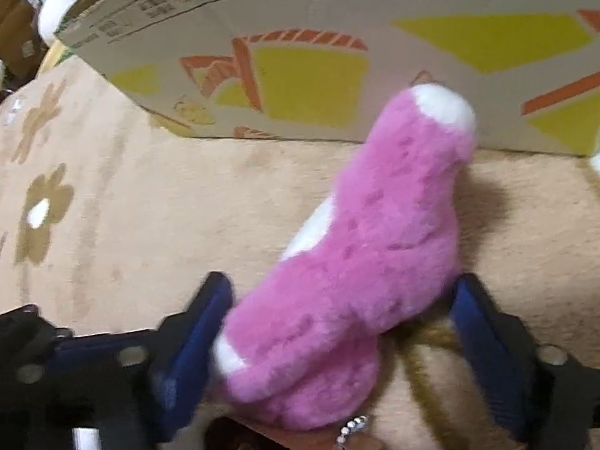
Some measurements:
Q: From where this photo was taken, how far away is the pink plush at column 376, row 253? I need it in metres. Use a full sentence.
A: Relative to the camera, the pink plush at column 376, row 253 sits at a depth of 0.090 metres.
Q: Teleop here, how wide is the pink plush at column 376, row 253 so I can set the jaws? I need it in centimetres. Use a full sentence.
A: The true width of the pink plush at column 376, row 253 is 3.9 centimetres.
